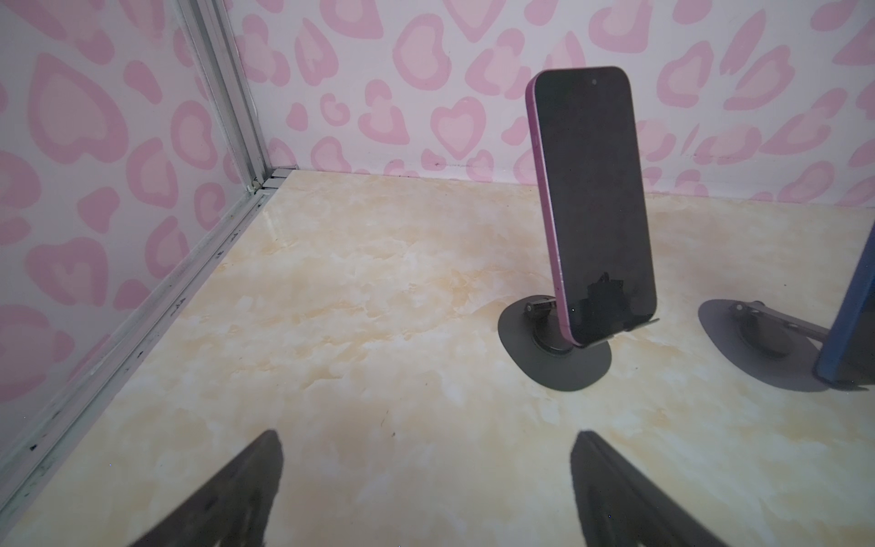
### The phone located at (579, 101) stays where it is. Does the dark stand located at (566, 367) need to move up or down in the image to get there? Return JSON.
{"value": "up"}

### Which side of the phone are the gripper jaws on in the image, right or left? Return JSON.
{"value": "left"}

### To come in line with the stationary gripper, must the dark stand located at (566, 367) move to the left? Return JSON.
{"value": true}

